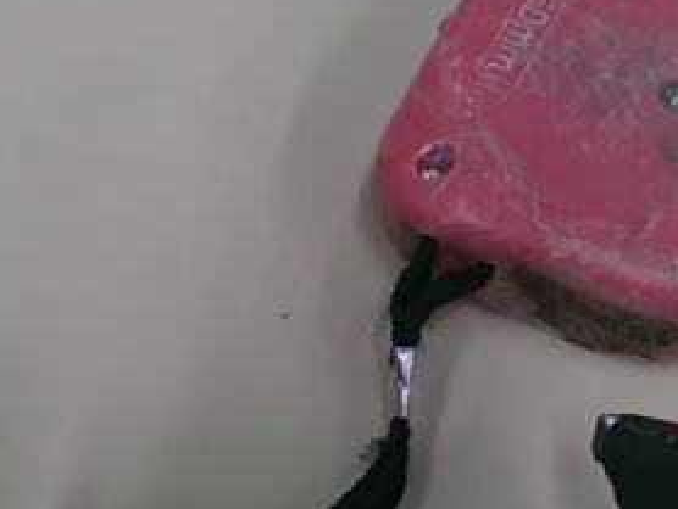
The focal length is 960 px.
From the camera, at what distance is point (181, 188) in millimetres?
138

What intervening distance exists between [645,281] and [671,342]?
10 millimetres

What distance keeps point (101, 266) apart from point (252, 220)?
0.072 ft

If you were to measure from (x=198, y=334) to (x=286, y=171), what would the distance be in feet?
0.094

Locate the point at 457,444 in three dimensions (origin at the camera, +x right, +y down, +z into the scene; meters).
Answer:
(0.014, 0.023, 0.120)

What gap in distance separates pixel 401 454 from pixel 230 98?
0.199 ft

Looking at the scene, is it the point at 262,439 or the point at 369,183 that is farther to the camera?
the point at 369,183

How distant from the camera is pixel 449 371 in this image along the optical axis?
12.5 centimetres

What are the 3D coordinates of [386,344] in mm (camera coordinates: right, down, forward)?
(6, 12, 127)

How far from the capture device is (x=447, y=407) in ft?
0.402

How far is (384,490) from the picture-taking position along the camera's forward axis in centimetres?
11.4

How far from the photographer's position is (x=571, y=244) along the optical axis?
0.118 meters

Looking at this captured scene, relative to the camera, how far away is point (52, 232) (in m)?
0.133

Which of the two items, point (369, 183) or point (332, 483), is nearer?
point (332, 483)

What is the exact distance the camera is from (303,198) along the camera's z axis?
0.138m

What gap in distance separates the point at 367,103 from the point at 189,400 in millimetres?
54

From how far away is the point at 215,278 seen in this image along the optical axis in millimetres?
130

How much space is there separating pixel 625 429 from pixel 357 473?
3.2 cm

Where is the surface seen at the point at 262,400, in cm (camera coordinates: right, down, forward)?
(-1.0, 1.9, 12.1)

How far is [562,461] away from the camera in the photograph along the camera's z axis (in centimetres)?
12.1

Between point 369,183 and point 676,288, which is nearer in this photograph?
point 676,288
